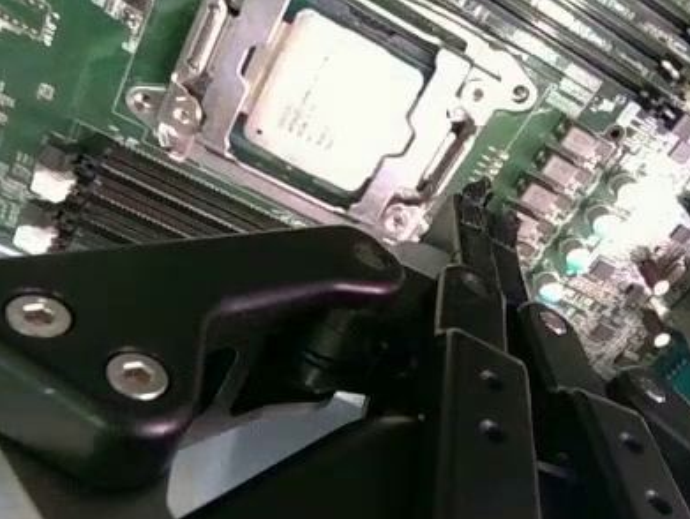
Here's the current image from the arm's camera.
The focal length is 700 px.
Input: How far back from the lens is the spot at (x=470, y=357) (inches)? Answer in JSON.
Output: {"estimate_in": 3.8}
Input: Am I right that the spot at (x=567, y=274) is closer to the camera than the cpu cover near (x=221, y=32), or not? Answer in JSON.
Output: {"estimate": false}
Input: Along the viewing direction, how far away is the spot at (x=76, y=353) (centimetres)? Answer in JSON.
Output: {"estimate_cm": 7.2}
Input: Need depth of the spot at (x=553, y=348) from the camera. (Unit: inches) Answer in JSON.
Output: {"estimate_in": 4.7}
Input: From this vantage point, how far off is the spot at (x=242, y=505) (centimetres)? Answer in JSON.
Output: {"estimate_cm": 7.0}
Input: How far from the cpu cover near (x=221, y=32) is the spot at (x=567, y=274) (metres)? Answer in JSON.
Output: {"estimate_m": 0.131}
